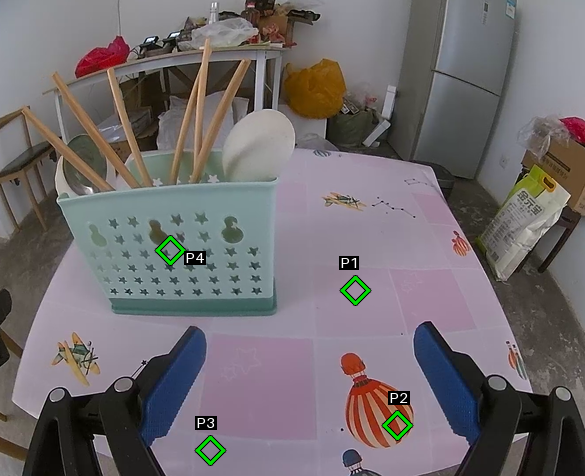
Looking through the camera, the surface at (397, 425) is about 0.170 m away.
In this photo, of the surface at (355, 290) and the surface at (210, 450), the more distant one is the surface at (355, 290).
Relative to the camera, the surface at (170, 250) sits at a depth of 0.197 m.
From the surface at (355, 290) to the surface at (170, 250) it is 0.194 m.
